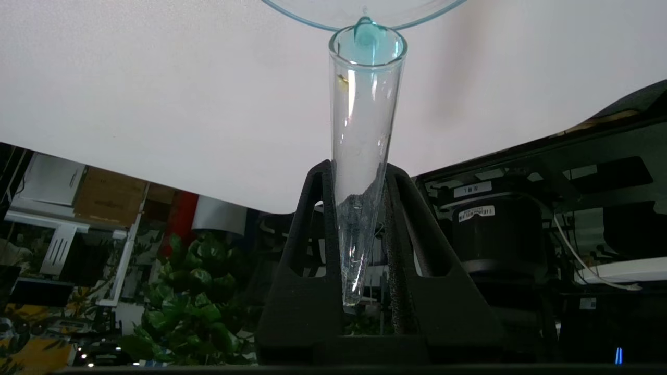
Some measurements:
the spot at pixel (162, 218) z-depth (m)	3.294
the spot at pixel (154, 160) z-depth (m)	0.357
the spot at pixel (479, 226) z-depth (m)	0.324
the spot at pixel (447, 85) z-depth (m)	0.203
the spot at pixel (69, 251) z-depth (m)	2.245
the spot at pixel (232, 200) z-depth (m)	0.471
